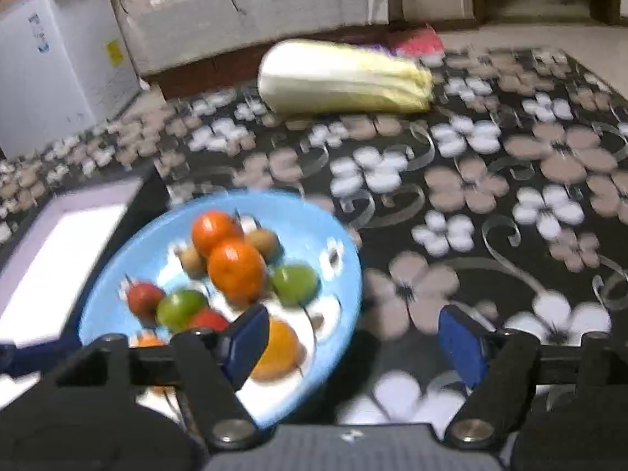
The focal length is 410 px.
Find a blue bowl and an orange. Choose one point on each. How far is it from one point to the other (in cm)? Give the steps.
Blue bowl: pixel (303, 226), depth ~ 29.7 cm
Orange: pixel (236, 265), depth ~ 25.7 cm
Difference across the image ~ 4.7 cm
Depth difference = 29.7 - 25.7 = 4.0 cm
Straight-line distance = sqrt(difference across the image**2 + depth difference**2) = sqrt(4.7**2 + 4.0**2) = 6.2 cm
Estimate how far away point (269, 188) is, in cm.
38.4
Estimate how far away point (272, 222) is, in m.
0.314
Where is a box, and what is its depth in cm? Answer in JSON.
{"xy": [46, 62], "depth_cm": 143.4}
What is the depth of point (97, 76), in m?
1.699
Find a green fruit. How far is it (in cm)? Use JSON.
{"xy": [178, 308], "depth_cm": 24.6}
